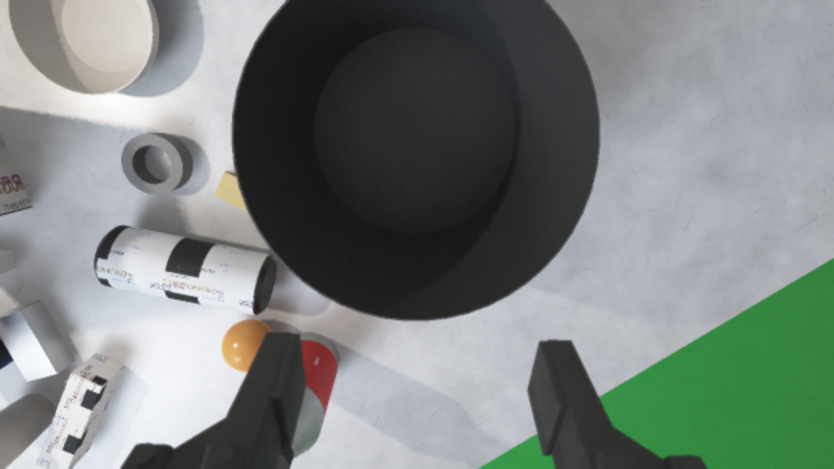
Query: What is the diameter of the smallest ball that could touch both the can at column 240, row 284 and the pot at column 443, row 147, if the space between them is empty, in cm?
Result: around 6.7 centimetres
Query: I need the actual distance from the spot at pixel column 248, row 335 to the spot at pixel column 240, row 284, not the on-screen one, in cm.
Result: around 5.5 centimetres
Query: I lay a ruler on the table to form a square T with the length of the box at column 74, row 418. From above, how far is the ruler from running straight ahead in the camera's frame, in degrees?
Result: around 62 deg
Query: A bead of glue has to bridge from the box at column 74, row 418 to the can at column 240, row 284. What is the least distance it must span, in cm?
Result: around 9.4 centimetres
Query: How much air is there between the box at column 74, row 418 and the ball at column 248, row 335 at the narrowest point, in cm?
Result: around 11.2 centimetres
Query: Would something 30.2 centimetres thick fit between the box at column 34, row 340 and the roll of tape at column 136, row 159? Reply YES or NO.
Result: NO
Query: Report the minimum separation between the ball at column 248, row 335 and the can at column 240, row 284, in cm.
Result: around 1.3 centimetres
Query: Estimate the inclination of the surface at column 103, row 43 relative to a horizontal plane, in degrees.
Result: around 0 deg
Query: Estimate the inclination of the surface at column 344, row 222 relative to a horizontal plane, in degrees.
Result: around 79 deg
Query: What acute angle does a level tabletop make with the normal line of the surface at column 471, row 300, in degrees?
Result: around 1 deg
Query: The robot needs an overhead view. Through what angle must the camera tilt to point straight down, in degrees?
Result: around 16 deg
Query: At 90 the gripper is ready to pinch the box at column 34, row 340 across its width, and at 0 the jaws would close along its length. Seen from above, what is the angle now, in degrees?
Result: around 71 deg
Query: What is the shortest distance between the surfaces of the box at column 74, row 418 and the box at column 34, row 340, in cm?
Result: around 1.5 centimetres
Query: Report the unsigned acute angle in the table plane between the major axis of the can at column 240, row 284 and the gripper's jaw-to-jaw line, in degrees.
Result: around 10 deg
